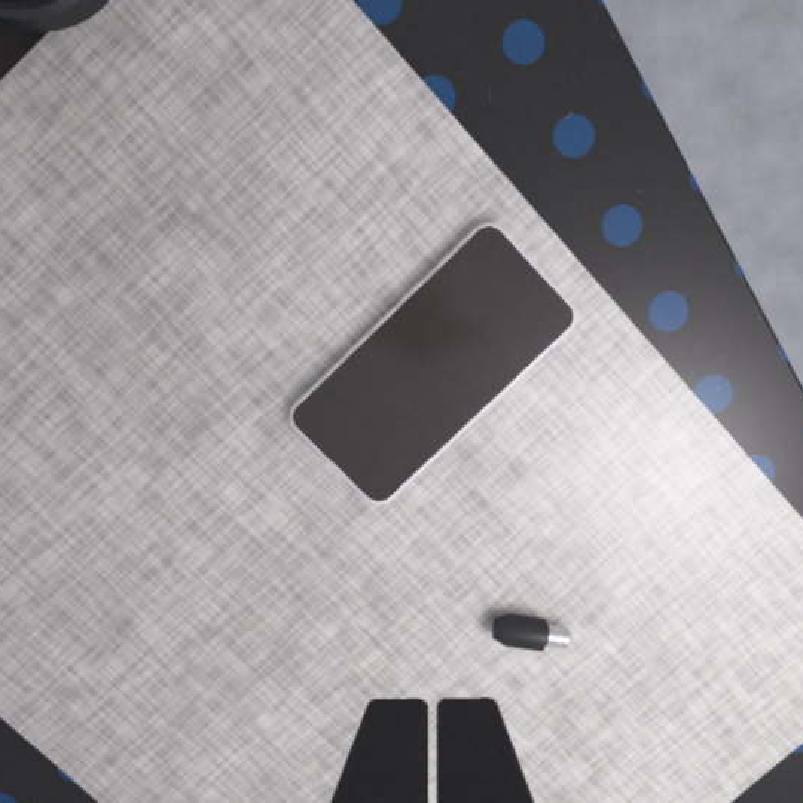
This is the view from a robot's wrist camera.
nearest to gripper (the phone | point (278, 741)): The phone
the plug sideways correction: 4.9 centimetres right
point (650, 379) lateral offset from the gripper axis: 11.1 centimetres right
point (412, 619) fingertip range: 32.5 centimetres
